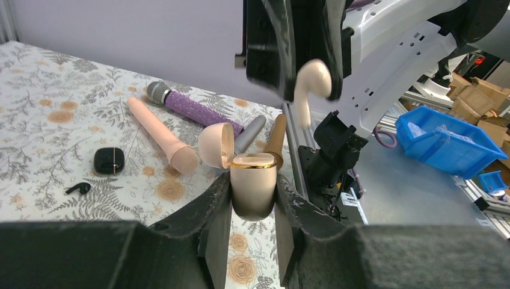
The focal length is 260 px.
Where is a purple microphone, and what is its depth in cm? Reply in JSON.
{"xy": [193, 109], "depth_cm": 57.7}
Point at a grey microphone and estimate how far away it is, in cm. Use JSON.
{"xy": [249, 134], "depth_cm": 56.9}
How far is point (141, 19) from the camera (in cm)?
63.4
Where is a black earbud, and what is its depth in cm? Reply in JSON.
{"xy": [81, 186], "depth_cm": 37.6}
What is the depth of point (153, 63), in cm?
70.2
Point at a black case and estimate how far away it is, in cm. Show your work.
Pixel: (109, 160)
Opposite edges: (109, 147), (109, 174)
Span in the image = 174 − 147 = 27 px
Physical span ≈ 4.6 cm
Depth = focal length × physical span / span in the image = 260 × 4.6 / 27 = 44.3 cm
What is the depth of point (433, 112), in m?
0.805
